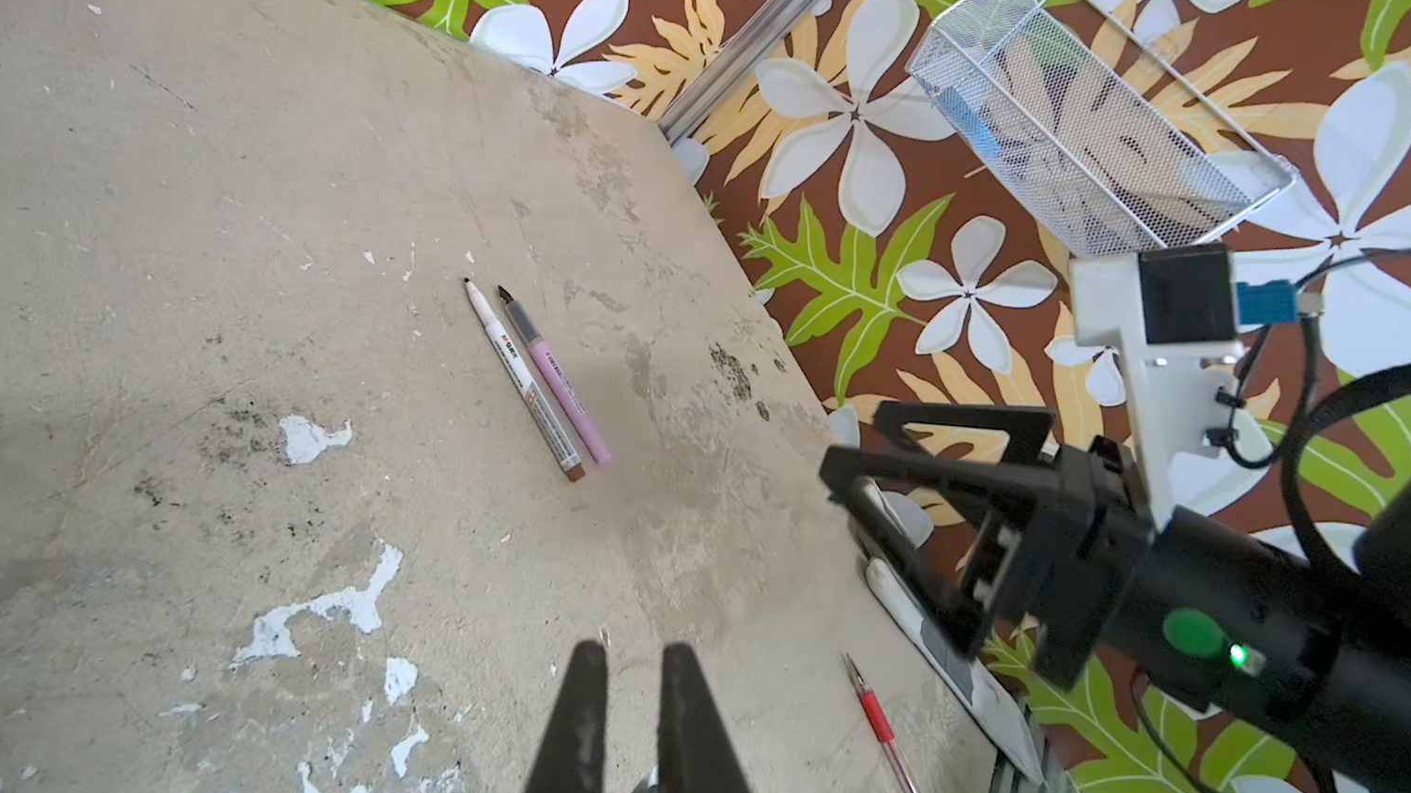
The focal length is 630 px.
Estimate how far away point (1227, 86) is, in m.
0.543
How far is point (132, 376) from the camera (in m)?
0.233
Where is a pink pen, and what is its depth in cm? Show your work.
Location: (513, 306)
Edge pixels: (498, 287), (608, 463)
Apparent size = √((608 − 498)² + (463 − 287)²) = 208 px
Physical size ≈ 12.3 cm
Depth = focal length × physical size ÷ apparent size = 630 × 12.3 ÷ 208 = 37.3 cm
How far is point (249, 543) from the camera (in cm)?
23.1
